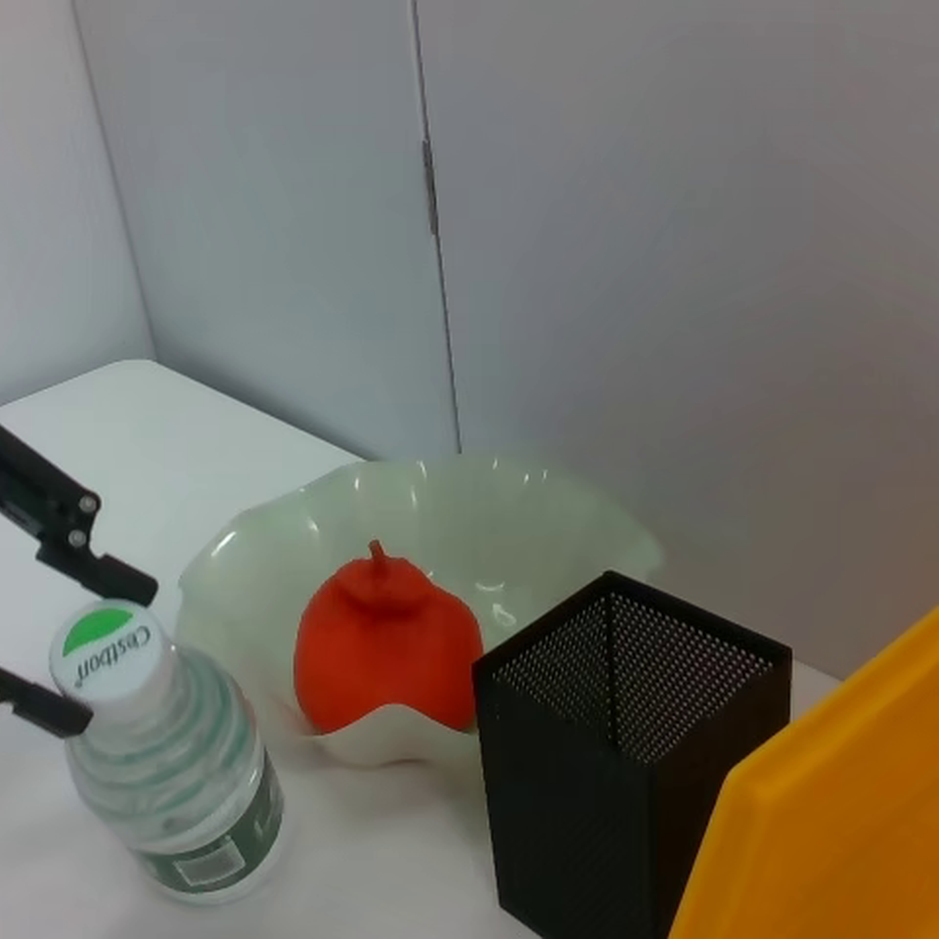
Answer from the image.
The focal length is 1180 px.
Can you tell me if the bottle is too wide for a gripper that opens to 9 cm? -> No.
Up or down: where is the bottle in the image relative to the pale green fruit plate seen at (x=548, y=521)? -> down
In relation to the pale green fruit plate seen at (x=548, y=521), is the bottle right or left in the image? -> left
